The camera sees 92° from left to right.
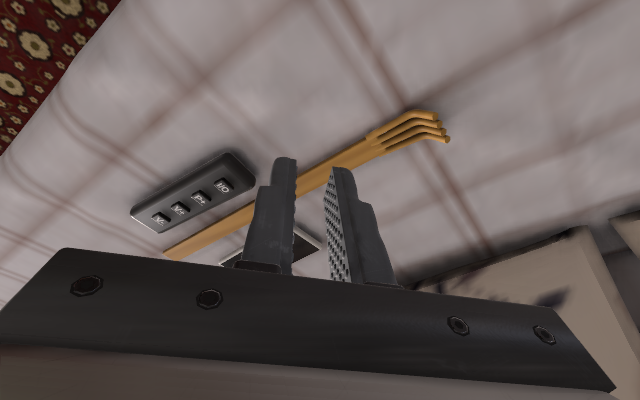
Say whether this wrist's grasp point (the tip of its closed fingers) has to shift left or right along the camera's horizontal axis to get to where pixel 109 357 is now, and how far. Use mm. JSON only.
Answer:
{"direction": "left", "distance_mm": 26}

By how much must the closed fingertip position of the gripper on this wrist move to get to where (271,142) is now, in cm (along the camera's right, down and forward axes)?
(-4.6, -5.0, 16.8)

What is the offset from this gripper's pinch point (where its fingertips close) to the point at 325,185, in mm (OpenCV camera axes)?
(11, -7, 213)

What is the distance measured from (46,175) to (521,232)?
600 mm

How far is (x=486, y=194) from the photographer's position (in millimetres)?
371

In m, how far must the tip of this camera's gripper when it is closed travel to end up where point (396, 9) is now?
0.17

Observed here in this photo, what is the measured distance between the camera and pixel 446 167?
341 mm

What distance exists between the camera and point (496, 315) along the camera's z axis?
7.0 cm

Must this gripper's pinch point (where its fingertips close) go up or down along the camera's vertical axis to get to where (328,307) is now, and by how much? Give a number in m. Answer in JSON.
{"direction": "down", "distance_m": 0.031}

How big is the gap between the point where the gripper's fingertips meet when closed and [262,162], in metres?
0.20

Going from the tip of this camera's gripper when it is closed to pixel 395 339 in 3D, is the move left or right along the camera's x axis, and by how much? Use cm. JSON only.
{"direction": "right", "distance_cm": 1.9}

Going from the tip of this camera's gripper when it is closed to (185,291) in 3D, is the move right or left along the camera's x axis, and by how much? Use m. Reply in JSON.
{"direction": "left", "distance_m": 0.020}

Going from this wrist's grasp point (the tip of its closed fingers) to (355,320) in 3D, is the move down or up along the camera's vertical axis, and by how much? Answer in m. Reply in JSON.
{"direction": "down", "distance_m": 0.033}

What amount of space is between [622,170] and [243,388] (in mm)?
451

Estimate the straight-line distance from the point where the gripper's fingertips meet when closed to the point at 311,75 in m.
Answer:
0.15

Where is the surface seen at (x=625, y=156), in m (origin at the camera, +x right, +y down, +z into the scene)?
(0.319, -0.045, 0.324)

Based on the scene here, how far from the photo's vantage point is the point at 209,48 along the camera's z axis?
257mm

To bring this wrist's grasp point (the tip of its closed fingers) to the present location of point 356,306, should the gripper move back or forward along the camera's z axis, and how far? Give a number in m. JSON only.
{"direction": "back", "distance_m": 0.089}

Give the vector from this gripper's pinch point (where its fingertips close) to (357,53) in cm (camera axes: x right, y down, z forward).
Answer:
(3.6, -11.2, 10.5)

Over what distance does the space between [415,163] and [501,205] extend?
0.452ft
